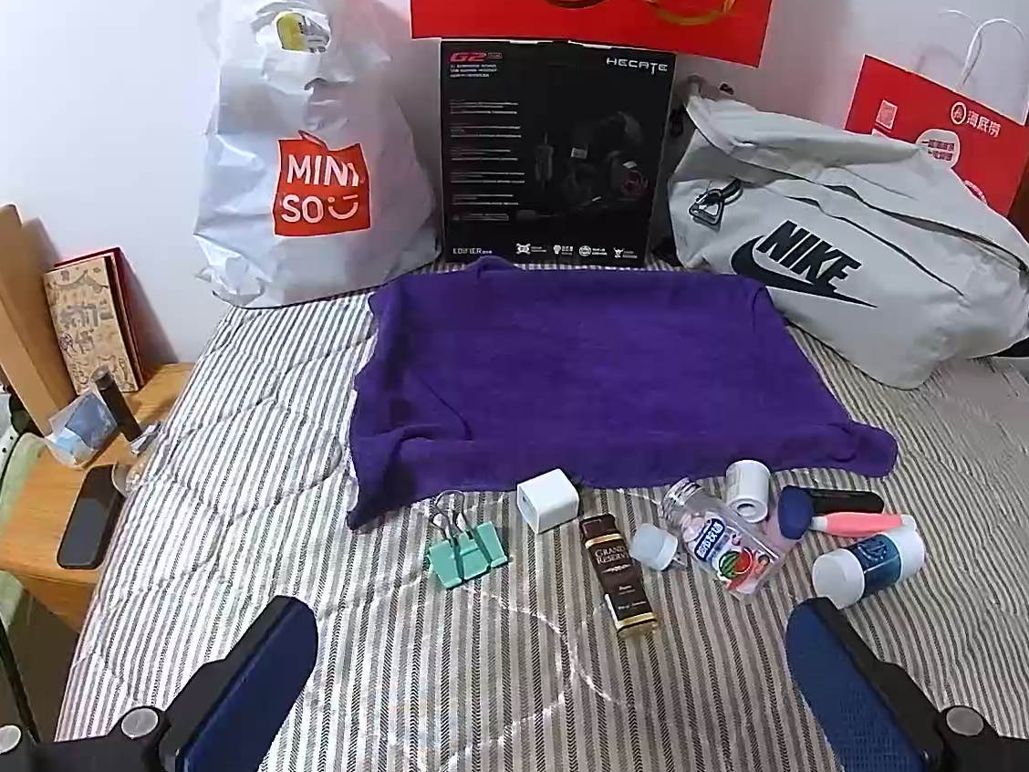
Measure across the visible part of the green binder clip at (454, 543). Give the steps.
Real size ~ 4.2 cm
Opposite edges: (426, 556), (493, 527)
Size in pixels = sqrt((493 - 426)**2 + (556 - 527)**2) = 73 px
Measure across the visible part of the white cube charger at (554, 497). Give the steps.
Real size ~ 3.6 cm
Opposite edges: (520, 513), (575, 488)
Size in pixels = sqrt((575 - 520)**2 + (513 - 488)**2) = 60 px
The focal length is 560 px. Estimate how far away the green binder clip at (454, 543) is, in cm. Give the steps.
Distance = focal length * real size / size in pixels = 560 * 4.2 / 73 = 32.2 cm
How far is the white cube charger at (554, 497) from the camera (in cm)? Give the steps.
Distance = focal length * real size / size in pixels = 560 * 3.6 / 60 = 33.6 cm
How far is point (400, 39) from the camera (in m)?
0.406
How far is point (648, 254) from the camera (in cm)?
59.3
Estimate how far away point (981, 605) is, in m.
0.302
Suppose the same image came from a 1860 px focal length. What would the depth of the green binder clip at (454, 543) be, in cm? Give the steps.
Distance = focal length * real size / size in pixels = 1860 * 4.2 / 73 = 107.0 cm
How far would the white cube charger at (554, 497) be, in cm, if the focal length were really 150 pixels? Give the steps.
Distance = focal length * real size / size in pixels = 150 * 3.6 / 60 = 9.0 cm
